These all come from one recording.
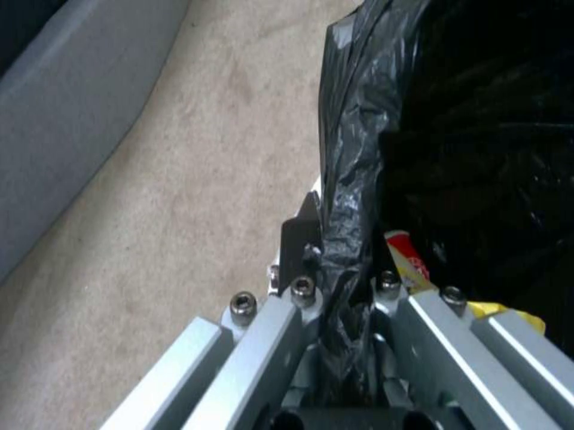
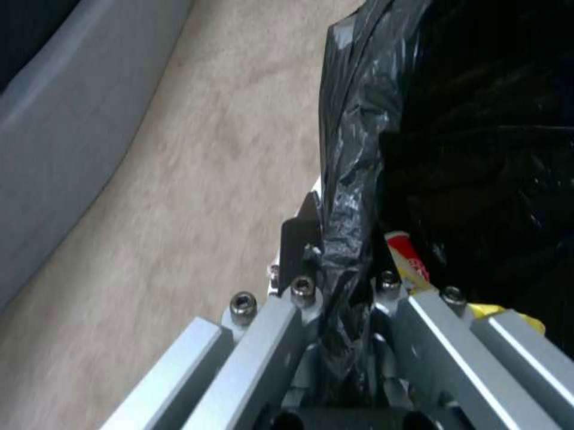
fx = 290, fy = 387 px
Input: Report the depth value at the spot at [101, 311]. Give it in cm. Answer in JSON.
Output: {"estimate_cm": 47.4}
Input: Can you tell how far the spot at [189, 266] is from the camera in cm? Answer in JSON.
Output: {"estimate_cm": 48.4}
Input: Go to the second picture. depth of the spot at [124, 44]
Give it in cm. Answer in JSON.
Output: {"estimate_cm": 56.1}
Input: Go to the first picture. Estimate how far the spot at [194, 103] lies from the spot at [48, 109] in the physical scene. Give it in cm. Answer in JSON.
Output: {"estimate_cm": 24.9}
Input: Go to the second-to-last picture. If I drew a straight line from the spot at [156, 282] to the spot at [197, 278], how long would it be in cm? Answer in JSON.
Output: {"estimate_cm": 7.0}
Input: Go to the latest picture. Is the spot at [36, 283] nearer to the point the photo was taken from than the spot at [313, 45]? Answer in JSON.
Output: {"estimate": true}
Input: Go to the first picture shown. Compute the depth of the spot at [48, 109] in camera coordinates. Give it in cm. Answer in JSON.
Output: {"estimate_cm": 47.4}
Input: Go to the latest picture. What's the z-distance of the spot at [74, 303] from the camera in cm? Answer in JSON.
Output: {"estimate_cm": 48.7}
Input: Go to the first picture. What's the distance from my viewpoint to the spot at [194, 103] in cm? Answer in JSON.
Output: {"estimate_cm": 62.8}
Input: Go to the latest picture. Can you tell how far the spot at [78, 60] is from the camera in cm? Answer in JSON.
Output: {"estimate_cm": 47.3}
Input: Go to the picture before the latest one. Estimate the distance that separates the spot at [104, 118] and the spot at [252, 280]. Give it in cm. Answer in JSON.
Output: {"estimate_cm": 38.5}
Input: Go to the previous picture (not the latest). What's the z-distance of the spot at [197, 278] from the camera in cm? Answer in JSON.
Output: {"estimate_cm": 47.0}
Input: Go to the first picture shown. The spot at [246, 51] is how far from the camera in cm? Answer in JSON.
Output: {"estimate_cm": 66.7}
